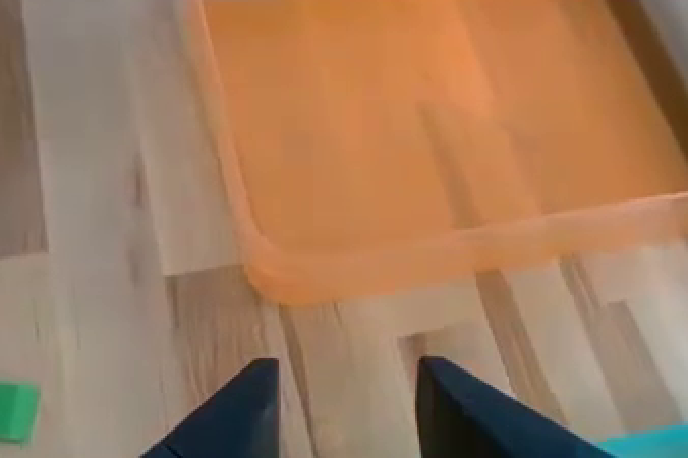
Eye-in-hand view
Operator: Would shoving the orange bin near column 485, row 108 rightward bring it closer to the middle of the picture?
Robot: No.
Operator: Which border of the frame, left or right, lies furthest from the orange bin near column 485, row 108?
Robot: Left.
